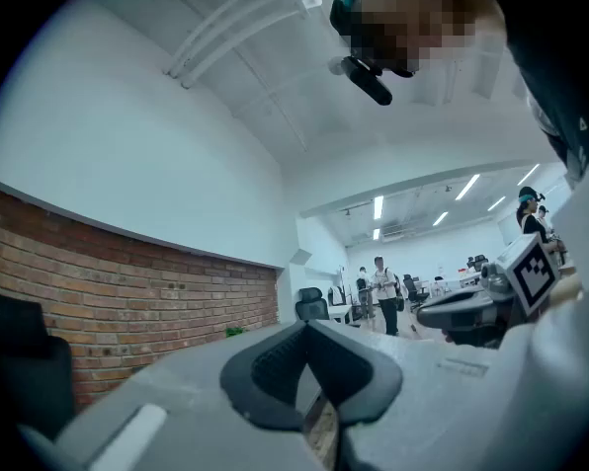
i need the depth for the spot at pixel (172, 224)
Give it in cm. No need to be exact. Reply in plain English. I'd say 71 cm.
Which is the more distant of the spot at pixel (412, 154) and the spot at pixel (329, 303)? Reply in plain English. The spot at pixel (329, 303) is the farther one.
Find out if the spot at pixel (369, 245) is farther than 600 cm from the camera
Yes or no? no
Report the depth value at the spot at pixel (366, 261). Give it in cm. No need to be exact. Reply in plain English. Approximately 466 cm.
